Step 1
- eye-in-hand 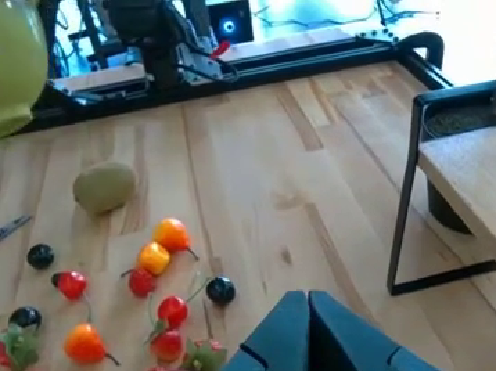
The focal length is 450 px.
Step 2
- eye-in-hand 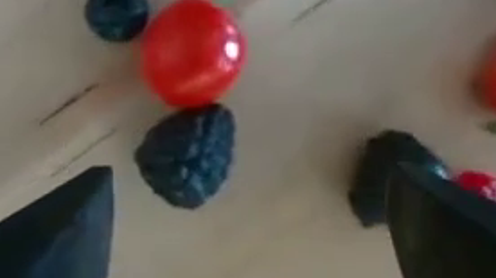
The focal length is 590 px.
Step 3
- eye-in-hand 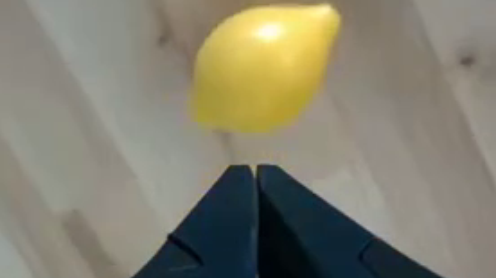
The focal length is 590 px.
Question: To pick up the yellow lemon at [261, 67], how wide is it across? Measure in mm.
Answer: 47 millimetres

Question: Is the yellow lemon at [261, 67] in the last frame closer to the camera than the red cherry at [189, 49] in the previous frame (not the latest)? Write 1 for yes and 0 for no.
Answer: 0

